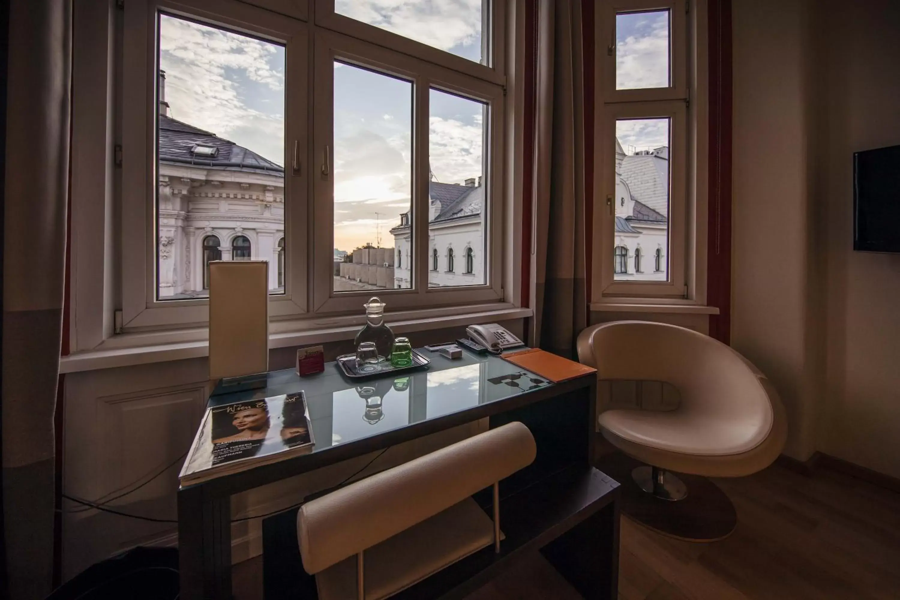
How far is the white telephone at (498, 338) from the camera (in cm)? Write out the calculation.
Edge pixels: (466, 329), (523, 345)
True size parallel to the image plane ≈ 25.7 cm
Size in pixels = √((523 - 466)² + (345 - 329)²) = 59 px
Focal length ≈ 350 px
Distance = focal length × true size / size in pixels = 350 × 25.7 / 59 = 152.5 cm
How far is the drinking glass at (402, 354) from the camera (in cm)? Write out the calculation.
Edge pixels: (401, 336), (401, 367)
True size parallel to the image plane ≈ 11.0 cm
Size in pixels = 367 - 336 = 31 px
Distance = focal length × true size / size in pixels = 350 × 11.0 / 31 = 124.2 cm
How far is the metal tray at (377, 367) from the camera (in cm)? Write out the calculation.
Edge pixels: (339, 368), (430, 361)
True size parallel to the image plane ≈ 31.7 cm
Size in pixels = √((430 - 339)² + (368 - 361)²) = 91 px
Distance = focal length × true size / size in pixels = 350 × 31.7 / 91 = 121.9 cm
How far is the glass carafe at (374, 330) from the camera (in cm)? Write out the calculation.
Edge pixels: (370, 298), (356, 349)
True size parallel to the image plane ≈ 19.8 cm
Size in pixels = √((370 - 356)² + (349 - 298)²) = 53 px
Distance = focal length × true size / size in pixels = 350 × 19.8 / 53 = 130.8 cm
